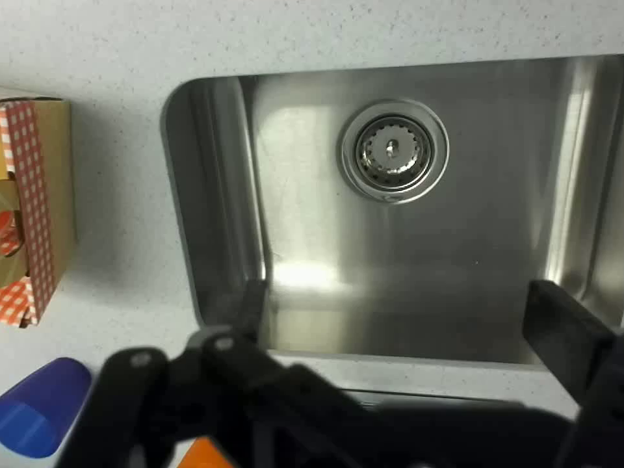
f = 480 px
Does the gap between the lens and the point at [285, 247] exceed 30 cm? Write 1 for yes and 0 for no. 1
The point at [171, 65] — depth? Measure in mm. 371 mm
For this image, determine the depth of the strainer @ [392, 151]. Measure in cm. 54.0 cm
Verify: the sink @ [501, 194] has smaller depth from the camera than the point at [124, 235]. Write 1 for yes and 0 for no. 0
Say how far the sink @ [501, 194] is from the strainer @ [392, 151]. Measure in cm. 12.7 cm
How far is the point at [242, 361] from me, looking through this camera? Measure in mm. 109 mm
